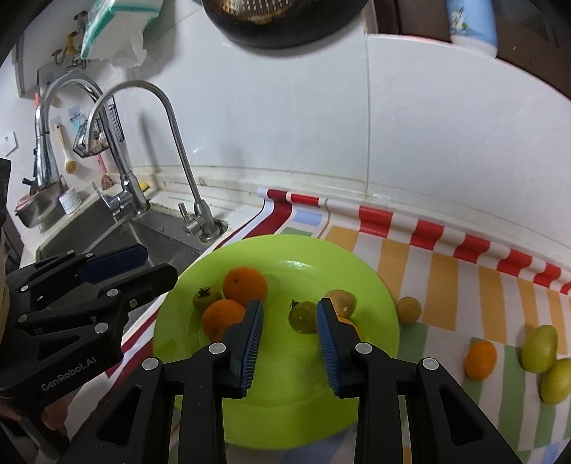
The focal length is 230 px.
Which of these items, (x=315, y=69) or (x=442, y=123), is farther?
(x=315, y=69)

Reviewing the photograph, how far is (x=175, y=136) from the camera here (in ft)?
0.84

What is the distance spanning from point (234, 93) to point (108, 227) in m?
0.47

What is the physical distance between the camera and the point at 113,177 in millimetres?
726

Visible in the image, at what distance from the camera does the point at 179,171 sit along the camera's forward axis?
466mm

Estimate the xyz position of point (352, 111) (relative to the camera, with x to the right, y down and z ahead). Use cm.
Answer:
(7.6, -14.1, 23.0)

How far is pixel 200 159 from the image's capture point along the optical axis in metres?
0.41

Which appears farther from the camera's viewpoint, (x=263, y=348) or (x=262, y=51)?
(x=262, y=51)

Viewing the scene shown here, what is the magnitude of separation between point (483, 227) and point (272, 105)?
32.0 centimetres

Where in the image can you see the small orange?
[480,359]

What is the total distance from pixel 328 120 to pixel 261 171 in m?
0.14

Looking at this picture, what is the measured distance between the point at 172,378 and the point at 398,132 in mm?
281

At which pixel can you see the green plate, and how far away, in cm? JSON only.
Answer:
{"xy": [364, 274], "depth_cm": 21.4}

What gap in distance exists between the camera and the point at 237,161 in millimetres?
368

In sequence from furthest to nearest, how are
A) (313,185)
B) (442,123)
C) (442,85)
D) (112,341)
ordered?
(313,185)
(442,123)
(442,85)
(112,341)

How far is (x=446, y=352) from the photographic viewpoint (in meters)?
0.15

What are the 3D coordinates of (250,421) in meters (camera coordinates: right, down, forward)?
(-0.026, 0.133, 0.118)

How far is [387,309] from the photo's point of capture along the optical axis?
178 mm

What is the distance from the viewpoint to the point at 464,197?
210 millimetres
